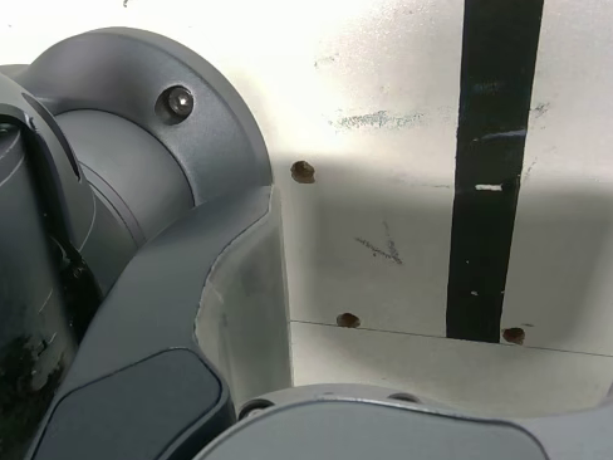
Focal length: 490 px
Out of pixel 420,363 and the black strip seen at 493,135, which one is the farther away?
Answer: Seen from the camera, of pixel 420,363 and the black strip seen at 493,135 the further one is pixel 420,363.
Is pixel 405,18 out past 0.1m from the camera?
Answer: Yes
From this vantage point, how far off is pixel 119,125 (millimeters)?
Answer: From the viewpoint of this photo, pixel 119,125 is 152mm away.
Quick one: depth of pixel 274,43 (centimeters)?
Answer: The depth of pixel 274,43 is 16cm.
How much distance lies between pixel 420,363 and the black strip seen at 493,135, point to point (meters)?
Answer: The 3D distance between pixel 420,363 and the black strip seen at 493,135 comes to 0.10m.
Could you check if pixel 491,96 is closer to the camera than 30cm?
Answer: Yes
